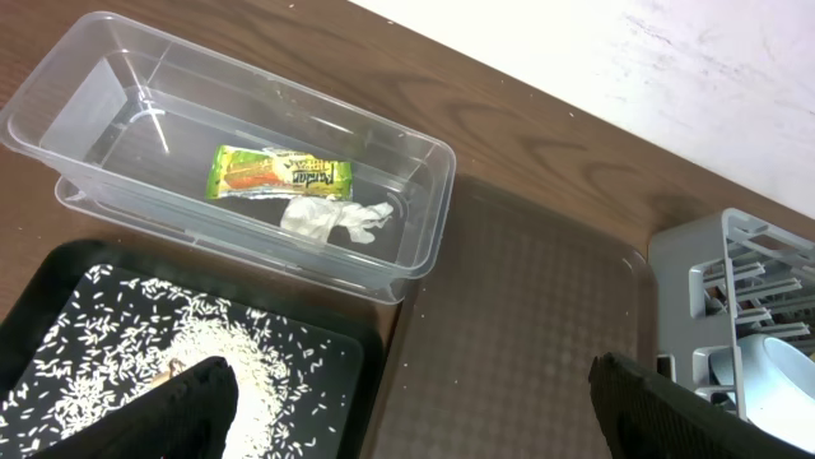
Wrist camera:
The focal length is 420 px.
Operator: I'd like the distance from the camera to the black tray at (71, 259).
(A) 208 mm
(B) 341 mm
Robot: (B) 341 mm
Operator: how long is the snack wrapper actually, not in the image
(A) 275 mm
(B) 132 mm
Robot: (B) 132 mm
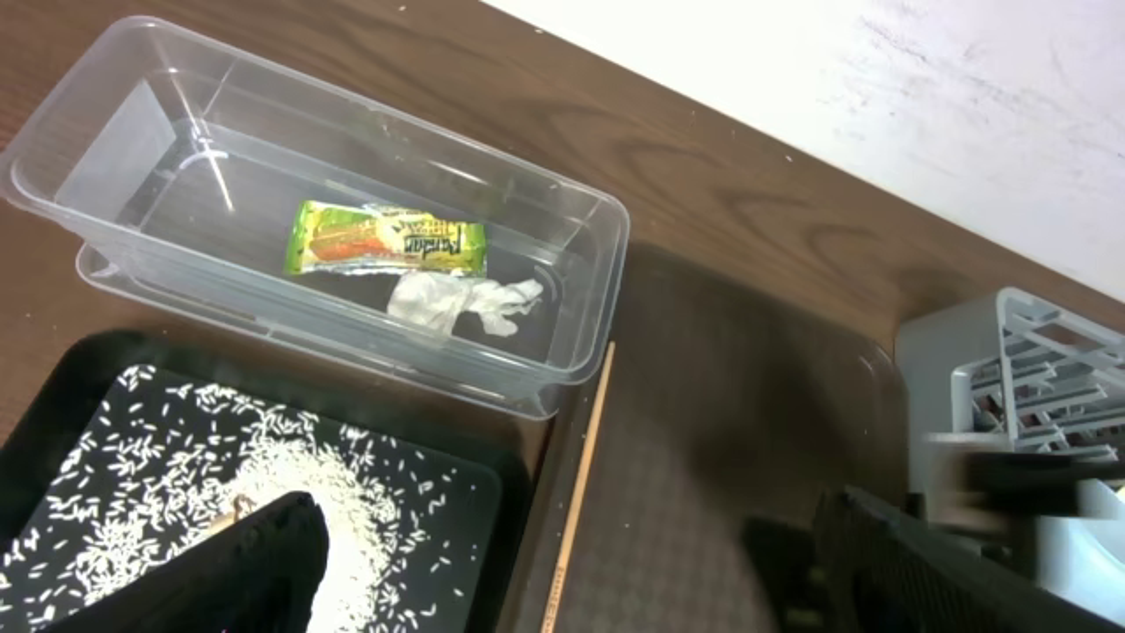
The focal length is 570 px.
Operator: I'd like the distance from the camera to the snack wrapper.
(A) 187 mm
(B) 900 mm
(C) 85 mm
(D) 410 mm
Robot: (D) 410 mm
